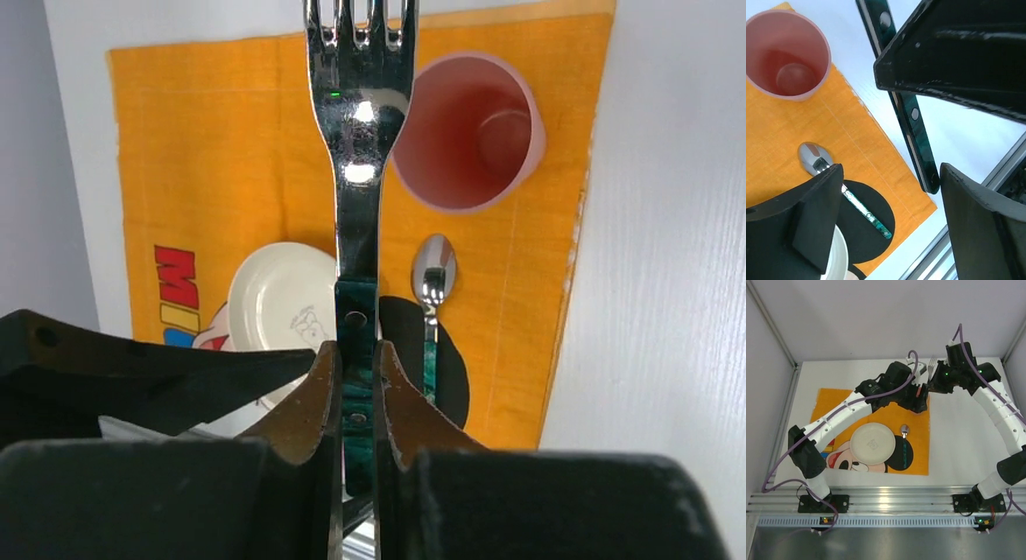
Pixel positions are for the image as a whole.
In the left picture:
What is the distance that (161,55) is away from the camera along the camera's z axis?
52.0 cm

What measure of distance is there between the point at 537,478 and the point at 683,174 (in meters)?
0.357

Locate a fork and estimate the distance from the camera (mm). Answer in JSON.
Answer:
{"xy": [360, 117], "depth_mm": 110}

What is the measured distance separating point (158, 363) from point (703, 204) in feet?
1.144

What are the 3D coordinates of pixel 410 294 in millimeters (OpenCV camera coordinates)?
(36, 10, 431)

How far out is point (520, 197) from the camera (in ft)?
1.201

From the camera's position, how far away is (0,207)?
641 millimetres

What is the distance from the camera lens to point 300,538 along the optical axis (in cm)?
4.4

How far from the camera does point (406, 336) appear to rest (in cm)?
44.4

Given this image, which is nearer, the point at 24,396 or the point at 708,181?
the point at 24,396

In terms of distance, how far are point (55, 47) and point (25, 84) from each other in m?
0.084

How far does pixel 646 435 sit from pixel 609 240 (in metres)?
0.160

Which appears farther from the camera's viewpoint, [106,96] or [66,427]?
[106,96]

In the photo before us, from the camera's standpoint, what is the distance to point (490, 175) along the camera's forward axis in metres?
0.370

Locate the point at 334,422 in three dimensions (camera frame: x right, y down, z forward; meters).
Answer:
(-0.007, 0.026, 0.085)

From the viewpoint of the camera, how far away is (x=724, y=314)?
319 millimetres

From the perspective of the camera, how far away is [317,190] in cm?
45.5
